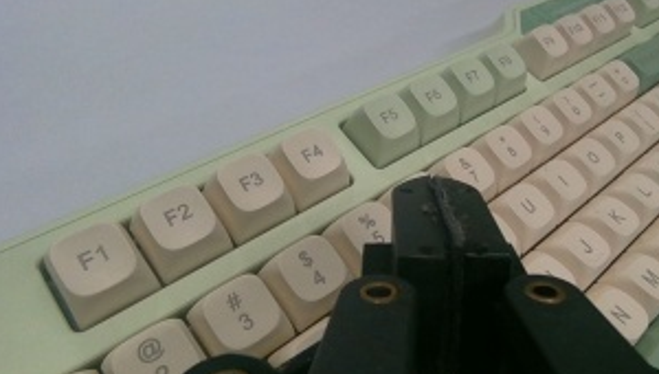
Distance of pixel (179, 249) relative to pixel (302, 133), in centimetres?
4.5 cm

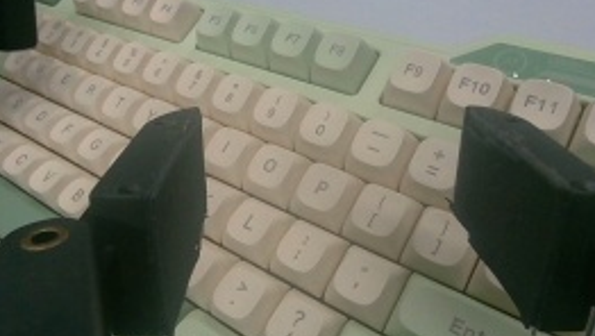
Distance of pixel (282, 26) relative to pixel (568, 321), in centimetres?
13.6 cm

